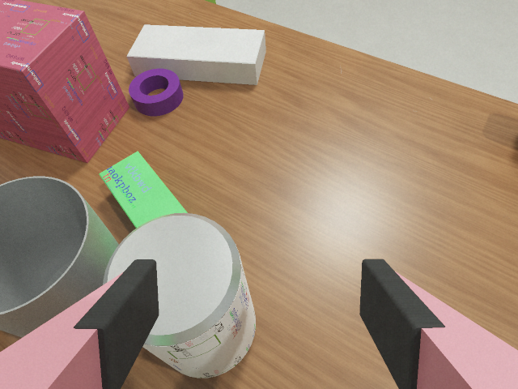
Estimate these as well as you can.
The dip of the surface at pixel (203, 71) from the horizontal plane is 90 degrees.
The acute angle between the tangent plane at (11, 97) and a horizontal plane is 90 degrees.
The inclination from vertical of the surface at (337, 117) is 90 degrees.
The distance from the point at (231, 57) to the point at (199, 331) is 319 mm.
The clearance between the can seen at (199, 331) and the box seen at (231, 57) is 231 mm.
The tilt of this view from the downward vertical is 34 degrees.
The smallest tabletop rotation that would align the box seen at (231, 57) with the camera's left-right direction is 10 degrees.
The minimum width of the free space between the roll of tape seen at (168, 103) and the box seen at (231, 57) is 4 mm.
